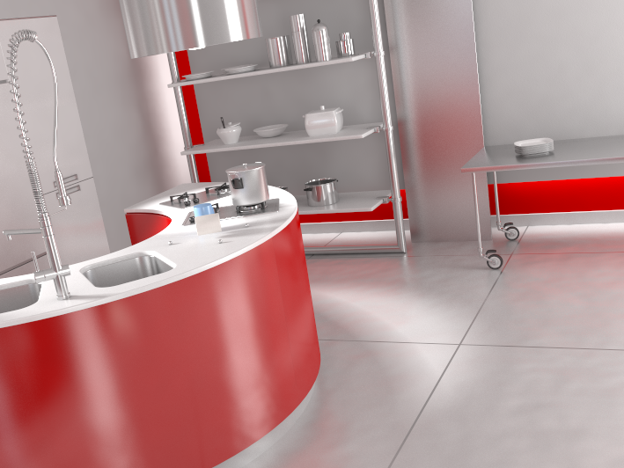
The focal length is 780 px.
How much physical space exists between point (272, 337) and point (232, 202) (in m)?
0.77

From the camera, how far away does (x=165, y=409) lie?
111 inches

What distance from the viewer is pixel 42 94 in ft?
17.5

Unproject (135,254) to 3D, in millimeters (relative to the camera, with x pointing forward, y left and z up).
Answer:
(3221, 735, -86)

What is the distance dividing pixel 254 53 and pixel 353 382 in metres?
3.21

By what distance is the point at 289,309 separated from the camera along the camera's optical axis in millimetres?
3346

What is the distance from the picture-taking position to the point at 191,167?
6.21 metres

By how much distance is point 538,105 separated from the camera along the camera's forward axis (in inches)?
212

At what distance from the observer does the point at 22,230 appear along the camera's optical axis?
106 inches

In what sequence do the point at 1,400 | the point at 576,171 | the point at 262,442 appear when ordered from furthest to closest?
the point at 576,171, the point at 262,442, the point at 1,400

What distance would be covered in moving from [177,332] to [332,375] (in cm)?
125

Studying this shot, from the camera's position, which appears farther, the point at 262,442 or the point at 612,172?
the point at 612,172

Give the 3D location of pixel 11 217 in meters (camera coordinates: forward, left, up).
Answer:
(5.03, 1.98, 0.11)

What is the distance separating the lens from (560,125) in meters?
5.37

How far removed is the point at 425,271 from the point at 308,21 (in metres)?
2.07

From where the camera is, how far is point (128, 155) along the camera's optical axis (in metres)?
6.20

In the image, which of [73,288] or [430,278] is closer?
[73,288]

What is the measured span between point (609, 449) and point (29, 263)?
3801 mm

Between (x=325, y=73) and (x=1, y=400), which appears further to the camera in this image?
(x=325, y=73)

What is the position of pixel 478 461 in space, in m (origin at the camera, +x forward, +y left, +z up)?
(2.95, -0.63, -0.86)

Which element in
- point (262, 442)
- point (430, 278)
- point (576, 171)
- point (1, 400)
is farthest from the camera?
point (576, 171)

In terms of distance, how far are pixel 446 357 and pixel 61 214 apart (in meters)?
3.01

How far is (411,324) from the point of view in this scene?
14.4 feet
